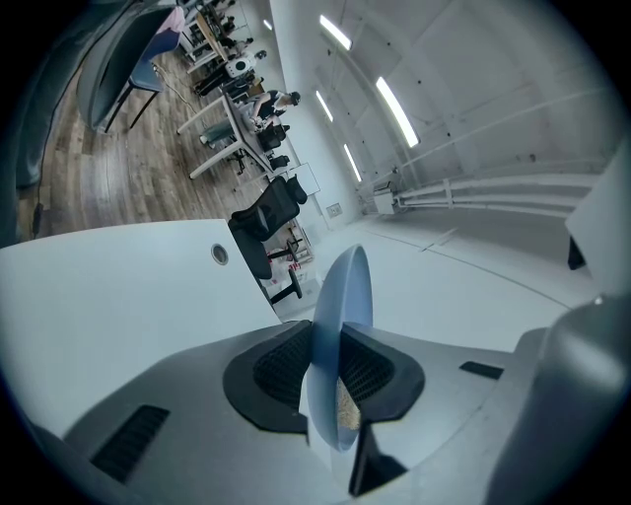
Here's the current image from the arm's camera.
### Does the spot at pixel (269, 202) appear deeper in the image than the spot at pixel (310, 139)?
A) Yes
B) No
B)

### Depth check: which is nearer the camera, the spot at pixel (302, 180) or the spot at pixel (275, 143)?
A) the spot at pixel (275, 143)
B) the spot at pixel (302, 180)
A)

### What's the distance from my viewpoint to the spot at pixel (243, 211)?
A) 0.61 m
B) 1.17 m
B)

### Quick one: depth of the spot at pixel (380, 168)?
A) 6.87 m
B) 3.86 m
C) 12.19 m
B)

